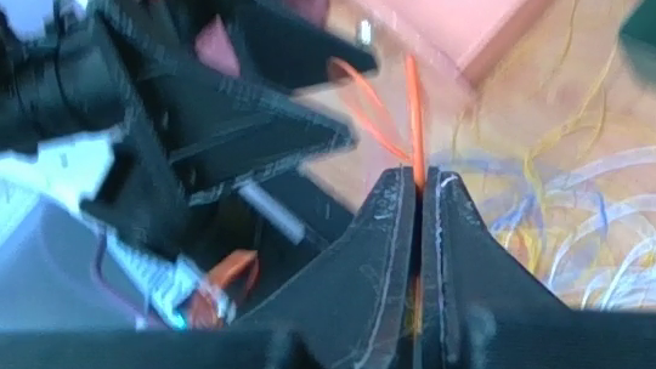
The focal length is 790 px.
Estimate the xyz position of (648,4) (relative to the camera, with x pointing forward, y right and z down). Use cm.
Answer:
(49.8, 21.6, -12.1)

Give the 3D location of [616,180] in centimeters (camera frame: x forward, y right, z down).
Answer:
(52.6, 20.0, -0.3)

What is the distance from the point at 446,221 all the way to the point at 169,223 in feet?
1.52

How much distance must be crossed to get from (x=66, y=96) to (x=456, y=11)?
1.215 ft

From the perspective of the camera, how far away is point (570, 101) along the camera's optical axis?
0.57 m

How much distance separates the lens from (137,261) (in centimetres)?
72.7

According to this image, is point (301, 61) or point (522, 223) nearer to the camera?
point (301, 61)

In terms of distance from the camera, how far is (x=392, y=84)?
26.04 inches

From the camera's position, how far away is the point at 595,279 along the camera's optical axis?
0.51 metres

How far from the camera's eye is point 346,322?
8.1 cm

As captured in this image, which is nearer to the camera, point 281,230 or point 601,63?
point 601,63

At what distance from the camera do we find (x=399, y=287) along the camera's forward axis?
0.09 metres

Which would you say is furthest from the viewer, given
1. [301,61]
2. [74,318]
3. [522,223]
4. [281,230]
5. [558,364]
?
[74,318]

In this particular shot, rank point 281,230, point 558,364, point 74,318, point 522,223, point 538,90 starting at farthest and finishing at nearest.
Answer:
1. point 74,318
2. point 281,230
3. point 538,90
4. point 522,223
5. point 558,364

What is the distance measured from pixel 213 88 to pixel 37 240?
0.54 meters

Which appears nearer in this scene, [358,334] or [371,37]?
[358,334]

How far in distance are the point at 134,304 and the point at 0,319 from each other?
0.547 feet

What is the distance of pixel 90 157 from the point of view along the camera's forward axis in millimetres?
551

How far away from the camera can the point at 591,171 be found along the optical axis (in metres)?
0.54

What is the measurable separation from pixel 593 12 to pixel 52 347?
0.61m

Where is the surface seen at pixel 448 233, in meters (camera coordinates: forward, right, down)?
(0.108, 0.017, 0.007)

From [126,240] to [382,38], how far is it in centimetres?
28.0

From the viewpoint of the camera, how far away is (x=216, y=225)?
0.61 meters
